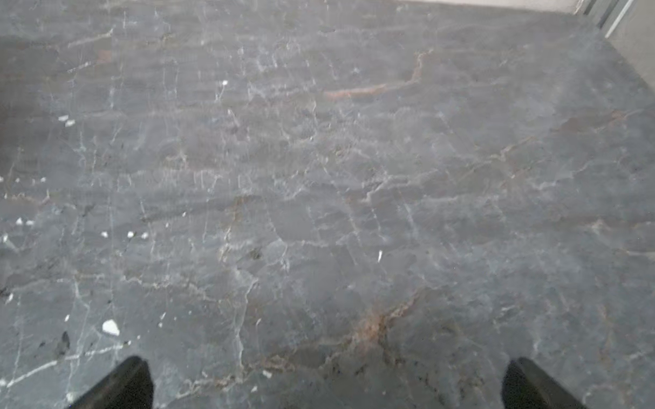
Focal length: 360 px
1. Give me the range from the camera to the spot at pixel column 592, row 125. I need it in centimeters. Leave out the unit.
27.7
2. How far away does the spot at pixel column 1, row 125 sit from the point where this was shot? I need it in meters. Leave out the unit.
0.238
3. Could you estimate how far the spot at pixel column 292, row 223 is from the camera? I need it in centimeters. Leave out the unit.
21.0
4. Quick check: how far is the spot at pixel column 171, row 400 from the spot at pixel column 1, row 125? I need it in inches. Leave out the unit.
8.2
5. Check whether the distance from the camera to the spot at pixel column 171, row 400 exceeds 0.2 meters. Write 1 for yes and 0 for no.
0
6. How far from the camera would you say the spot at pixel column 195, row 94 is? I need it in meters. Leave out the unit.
0.268
